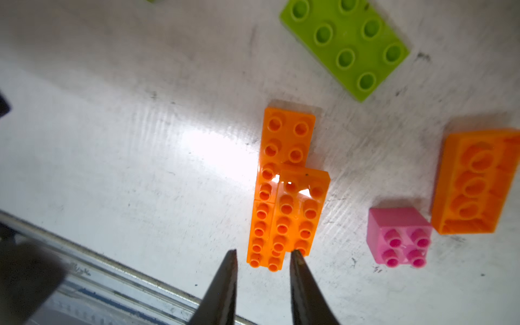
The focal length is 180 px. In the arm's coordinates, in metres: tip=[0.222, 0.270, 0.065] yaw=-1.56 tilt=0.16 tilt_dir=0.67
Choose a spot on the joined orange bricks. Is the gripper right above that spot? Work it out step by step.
Joined orange bricks: pixel (287, 202)
Going straight down, the gripper lands at: (270, 218)
Error right in the picture: about 0.011 m
Error up in the picture: about 0.016 m
Picture right, in the arm's axes = (cos(yaw), sin(yaw)) = (cos(-1.56), sin(-1.56)) = (0.011, -1.000)
Picture up, in the arm's axes = (-sin(yaw), cos(yaw)) = (1.000, 0.011)
Move = error right * picture right + error up * picture up = 0.011 * (0.011, -1.000) + 0.016 * (1.000, 0.011) = (0.016, -0.011) m
Target = tip + move = (0.222, 0.270) + (0.016, -0.011) = (0.238, 0.259) m
Distance to move = sqrt(0.016^2 + (-0.011)^2) = 0.019 m
Lined up (within 0.02 m)? 0.019 < 0.02, so yes
